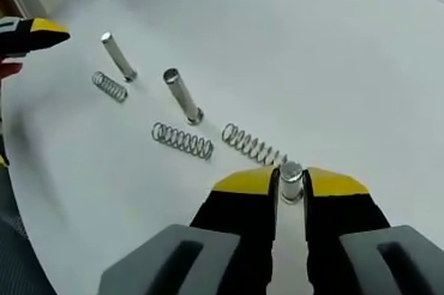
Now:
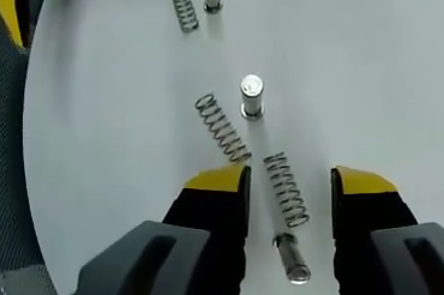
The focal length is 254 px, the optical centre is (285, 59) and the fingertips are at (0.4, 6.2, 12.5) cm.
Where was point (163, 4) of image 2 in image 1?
[96, 95]
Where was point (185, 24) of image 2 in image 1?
[118, 98]
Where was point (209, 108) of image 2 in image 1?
[166, 133]
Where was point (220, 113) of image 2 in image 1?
[175, 130]
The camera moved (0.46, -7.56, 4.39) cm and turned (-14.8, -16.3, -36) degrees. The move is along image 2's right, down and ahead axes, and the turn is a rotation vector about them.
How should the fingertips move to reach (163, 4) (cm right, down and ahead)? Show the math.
Match in image 1: (96, 95)
Lens distortion: too large to triangulate
Depth ≈ 20.7 cm
Right of the camera ≈ -11.0 cm
Down from the camera ≈ -5.0 cm
From the fingertips = (right, down, depth) - fingertips = (-11.0, -5.0, 20.7) - (0.4, 6.2, 12.5) = (-11.4, -11.2, 8.2) cm
Would closing now pinch that exact spot? no
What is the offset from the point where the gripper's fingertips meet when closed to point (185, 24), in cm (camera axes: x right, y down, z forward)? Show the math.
Match in image 1: (118, 98)
Lens distortion: too large to triangulate
Depth ≈ 19.9 cm
Right of the camera ≈ -8.4 cm
Down from the camera ≈ -2.9 cm
From the fingertips = (right, down, depth) - fingertips = (-8.4, -2.9, 19.9) - (0.4, 6.2, 12.5) = (-8.8, -9.1, 7.4) cm
Would closing now pinch that exact spot? no
